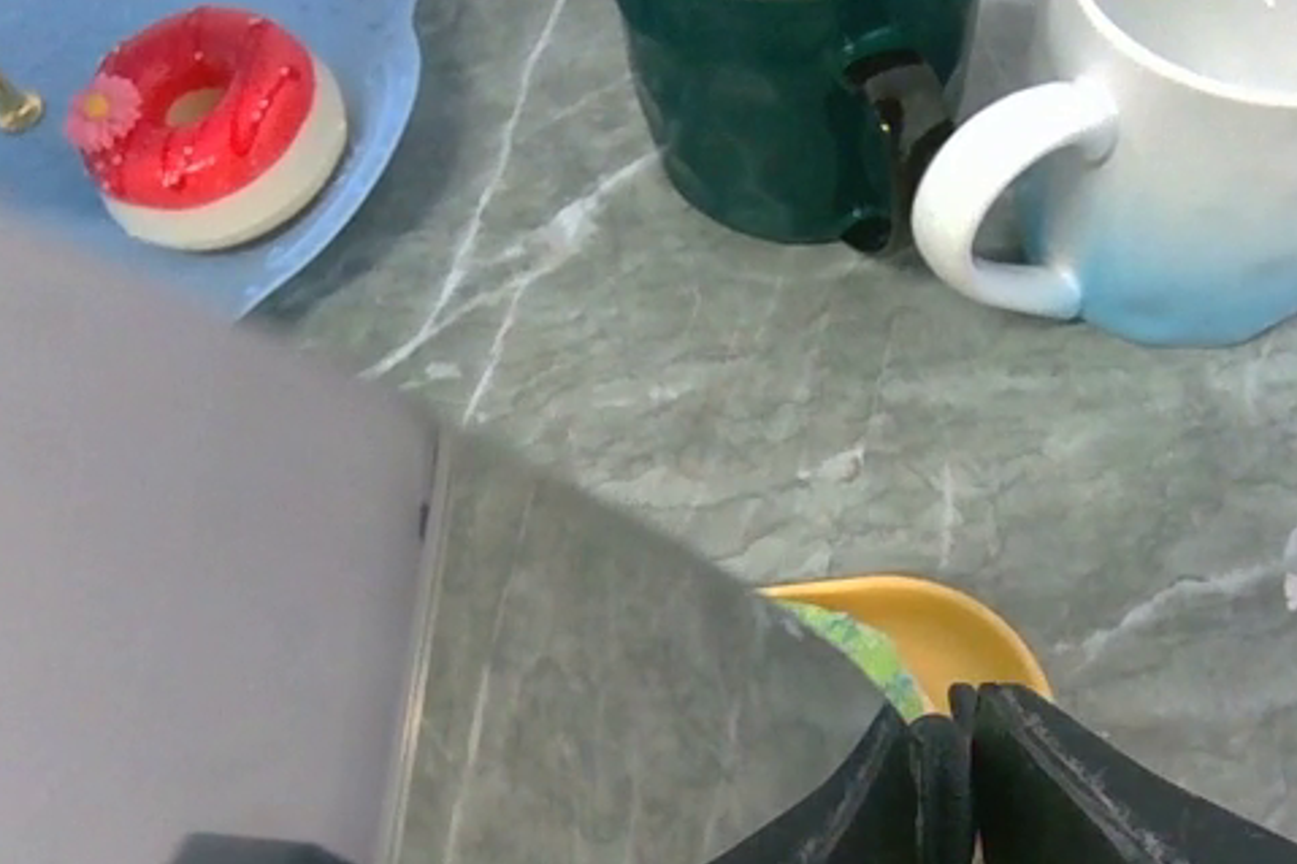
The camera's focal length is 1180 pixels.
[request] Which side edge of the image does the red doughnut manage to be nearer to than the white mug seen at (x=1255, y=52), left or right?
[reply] left
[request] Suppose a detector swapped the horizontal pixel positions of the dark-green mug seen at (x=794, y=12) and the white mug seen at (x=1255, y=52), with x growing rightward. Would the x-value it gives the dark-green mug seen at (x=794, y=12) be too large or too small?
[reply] too large
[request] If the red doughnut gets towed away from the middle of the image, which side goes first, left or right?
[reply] left
